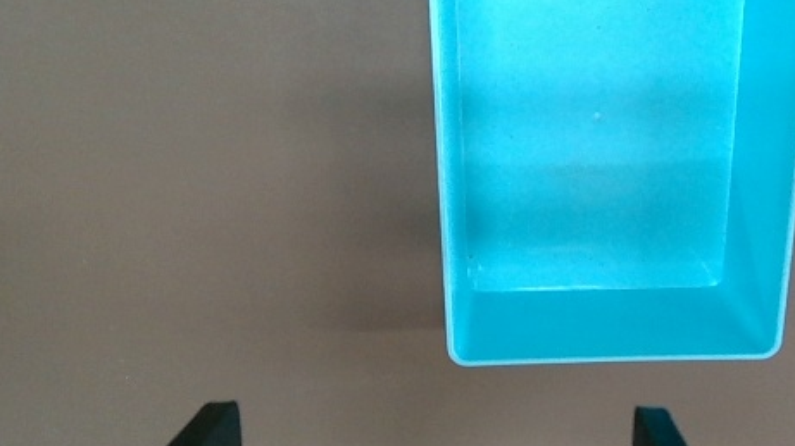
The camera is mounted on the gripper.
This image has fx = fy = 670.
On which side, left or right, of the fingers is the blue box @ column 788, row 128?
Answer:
Right
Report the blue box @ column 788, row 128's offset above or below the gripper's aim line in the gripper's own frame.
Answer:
Up: 6.3 cm
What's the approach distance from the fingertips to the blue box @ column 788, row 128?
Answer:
28.8 cm
